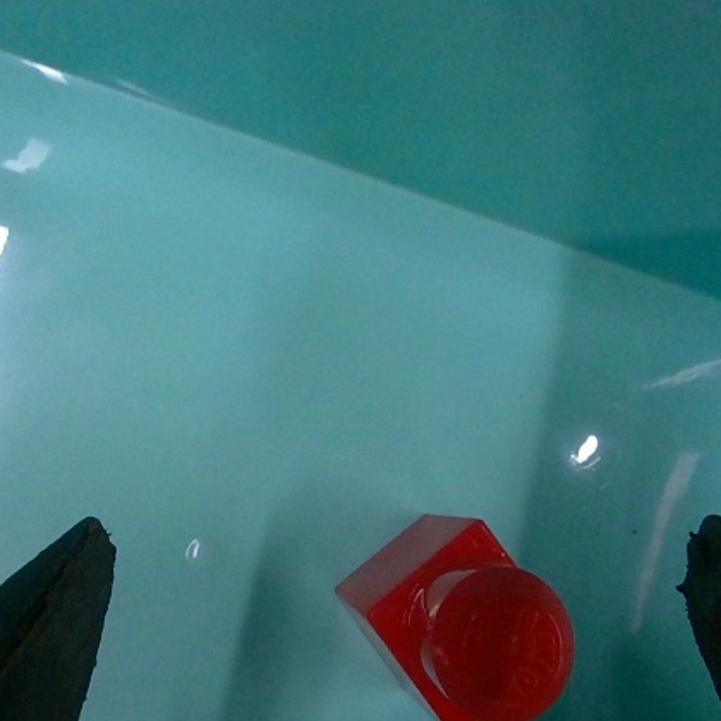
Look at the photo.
What side-to-side motion aligns the claw with the red block at (457, 618)? Use m. Just the number. Count right as positive. 0.013
Point the gripper at the red block at (457, 618): going by the camera picture, up or down? down
